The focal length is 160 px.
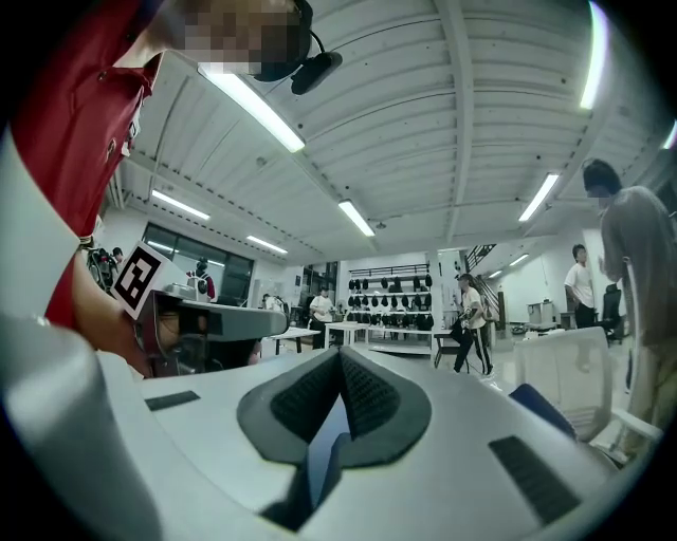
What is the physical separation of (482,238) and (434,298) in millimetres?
2118

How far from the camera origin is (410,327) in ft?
11.004

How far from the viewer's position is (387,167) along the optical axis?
202.4cm

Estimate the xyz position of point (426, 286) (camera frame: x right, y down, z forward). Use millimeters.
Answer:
(1986, 419, 3443)

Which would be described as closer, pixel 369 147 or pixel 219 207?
pixel 369 147

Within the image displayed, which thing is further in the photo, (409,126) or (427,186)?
(427,186)

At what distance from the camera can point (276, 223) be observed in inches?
145.14

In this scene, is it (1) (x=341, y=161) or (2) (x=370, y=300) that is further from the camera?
(2) (x=370, y=300)

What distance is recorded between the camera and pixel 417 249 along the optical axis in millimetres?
4157

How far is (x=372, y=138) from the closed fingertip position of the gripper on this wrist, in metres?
2.261

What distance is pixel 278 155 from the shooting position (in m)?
1.872

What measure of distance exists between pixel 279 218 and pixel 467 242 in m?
4.729

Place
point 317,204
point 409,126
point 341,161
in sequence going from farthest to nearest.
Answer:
point 317,204, point 341,161, point 409,126

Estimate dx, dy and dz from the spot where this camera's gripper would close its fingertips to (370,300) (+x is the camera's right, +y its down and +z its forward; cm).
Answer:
(72.4, 72.5, 371.5)

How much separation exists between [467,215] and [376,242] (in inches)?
95.88

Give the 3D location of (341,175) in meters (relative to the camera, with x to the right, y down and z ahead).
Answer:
(-0.005, -1.438, 2.255)

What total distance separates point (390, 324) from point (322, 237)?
290.0 cm

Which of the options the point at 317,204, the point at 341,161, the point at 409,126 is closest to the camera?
the point at 409,126

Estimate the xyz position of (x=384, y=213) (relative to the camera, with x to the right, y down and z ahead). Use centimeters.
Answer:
(89.6, -114.7, 316.2)

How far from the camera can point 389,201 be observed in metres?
2.756

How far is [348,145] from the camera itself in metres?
1.725

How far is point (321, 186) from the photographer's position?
7.301ft

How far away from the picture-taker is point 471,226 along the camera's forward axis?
123.61 inches

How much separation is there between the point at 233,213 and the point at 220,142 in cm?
165.7

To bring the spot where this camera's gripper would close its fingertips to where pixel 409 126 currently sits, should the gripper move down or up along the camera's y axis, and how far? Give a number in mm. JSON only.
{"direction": "up", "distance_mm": 1693}

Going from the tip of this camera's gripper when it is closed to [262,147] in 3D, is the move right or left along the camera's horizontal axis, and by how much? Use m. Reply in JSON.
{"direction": "left", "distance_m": 1.052}

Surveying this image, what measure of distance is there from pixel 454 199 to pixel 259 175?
10.851ft
